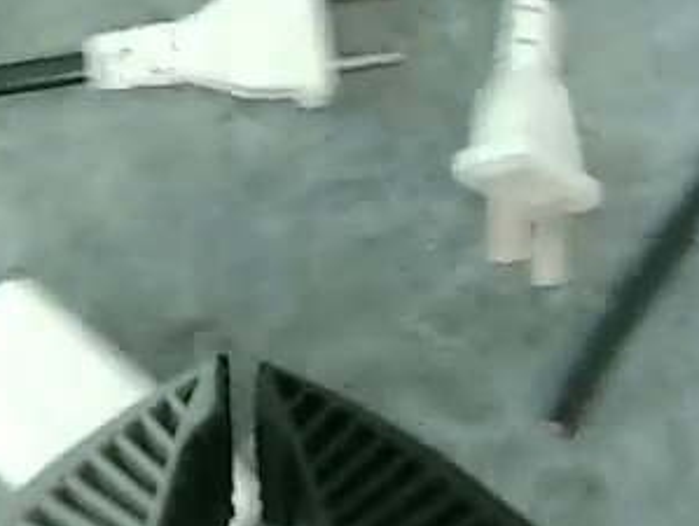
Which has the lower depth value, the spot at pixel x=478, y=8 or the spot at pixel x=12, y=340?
spot at pixel x=12, y=340

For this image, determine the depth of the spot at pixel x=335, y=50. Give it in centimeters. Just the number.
19.0

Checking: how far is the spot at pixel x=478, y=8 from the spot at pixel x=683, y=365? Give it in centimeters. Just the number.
7.4

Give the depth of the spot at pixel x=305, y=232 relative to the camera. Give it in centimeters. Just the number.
18.3

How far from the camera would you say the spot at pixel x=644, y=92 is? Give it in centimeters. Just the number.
19.4

